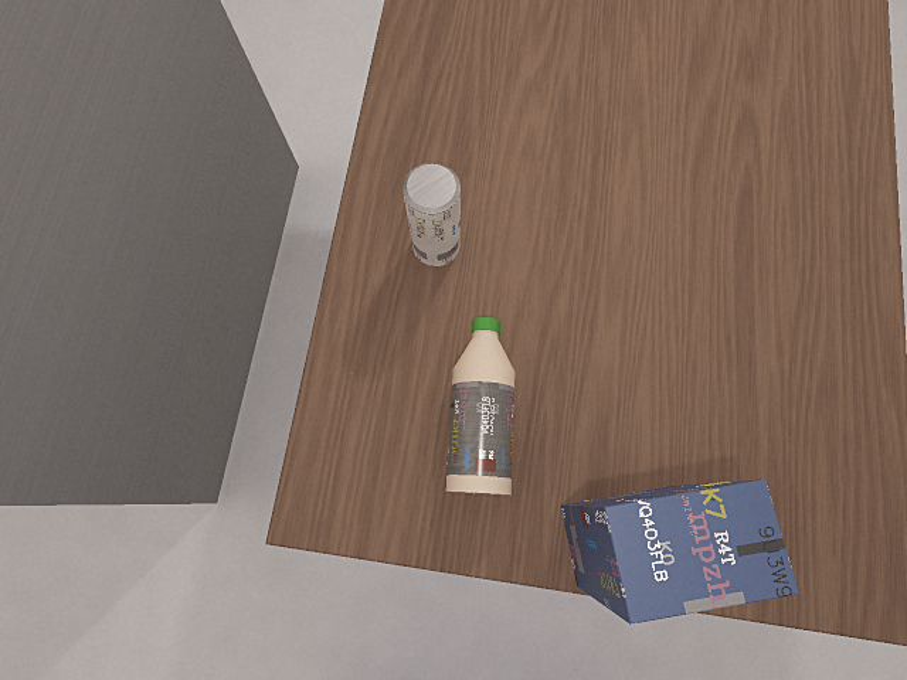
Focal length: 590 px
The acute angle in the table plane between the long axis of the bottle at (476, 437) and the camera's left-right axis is 87 deg.
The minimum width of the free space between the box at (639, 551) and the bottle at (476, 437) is 53 millimetres.
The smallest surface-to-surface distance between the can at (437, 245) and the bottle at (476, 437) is 79 millimetres.
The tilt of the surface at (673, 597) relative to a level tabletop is 0 deg.
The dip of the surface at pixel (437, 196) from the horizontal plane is 0 deg.
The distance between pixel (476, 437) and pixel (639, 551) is 187 millimetres.
